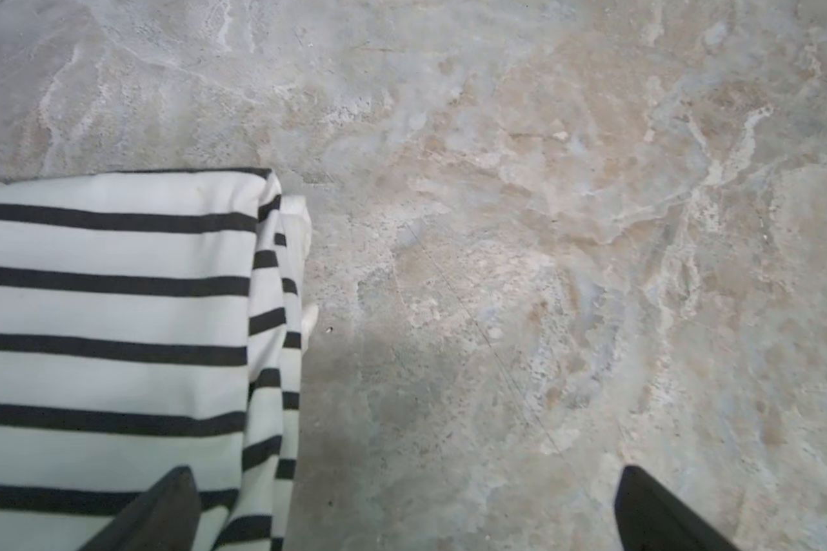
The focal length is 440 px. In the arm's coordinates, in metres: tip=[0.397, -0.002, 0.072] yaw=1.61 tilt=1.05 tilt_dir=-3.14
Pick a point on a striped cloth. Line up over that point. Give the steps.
Striped cloth: at (48, 338)
Spot straight below the gripper: (393, 506)
Gap right in the image ≈ -0.100 m
Gap up in the image ≈ 0.037 m
Image right, in the arm's axes = (cos(yaw), sin(yaw)) = (cos(1.61), sin(1.61)) = (-0.039, 0.999)
Image up, in the arm's axes = (-sin(yaw), cos(yaw)) = (-0.999, -0.039)
Move = gap right × image right + gap up × image up = -0.100 × (-0.039, 0.999) + 0.037 × (-0.999, -0.039) = (-0.033, -0.101) m
Goal = tip + move = (0.397, -0.002) + (-0.033, -0.101) = (0.364, -0.103) m
Length of the move = √((-0.033)² + (-0.101)²) = 0.106 m
Already lined up (within 0.02 m)? 0.106 ≥ 0.02, so no
